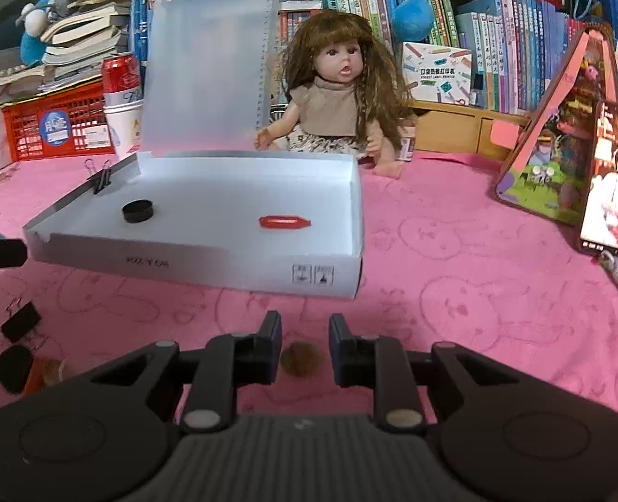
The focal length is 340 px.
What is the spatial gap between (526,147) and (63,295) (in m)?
0.487

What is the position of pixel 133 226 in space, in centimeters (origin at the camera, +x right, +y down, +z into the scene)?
(-17.3, -2.3, 31.0)

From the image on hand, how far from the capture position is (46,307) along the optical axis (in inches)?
8.14

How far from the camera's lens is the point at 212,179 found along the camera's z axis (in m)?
0.408

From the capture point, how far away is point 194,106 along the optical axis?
0.489 m

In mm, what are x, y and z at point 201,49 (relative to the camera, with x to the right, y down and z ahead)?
(-172, -321, 465)

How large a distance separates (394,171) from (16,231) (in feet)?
1.576

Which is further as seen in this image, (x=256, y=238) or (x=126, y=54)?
(x=126, y=54)

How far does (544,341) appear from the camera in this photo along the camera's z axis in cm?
19.3

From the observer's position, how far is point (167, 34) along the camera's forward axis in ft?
1.513

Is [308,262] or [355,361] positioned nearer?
[355,361]

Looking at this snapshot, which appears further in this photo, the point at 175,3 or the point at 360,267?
the point at 175,3

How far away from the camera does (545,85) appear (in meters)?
0.472

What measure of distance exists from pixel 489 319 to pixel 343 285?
0.355 ft

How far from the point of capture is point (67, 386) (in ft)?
0.187

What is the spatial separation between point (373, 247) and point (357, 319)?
0.092 metres

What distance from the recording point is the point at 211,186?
0.390m
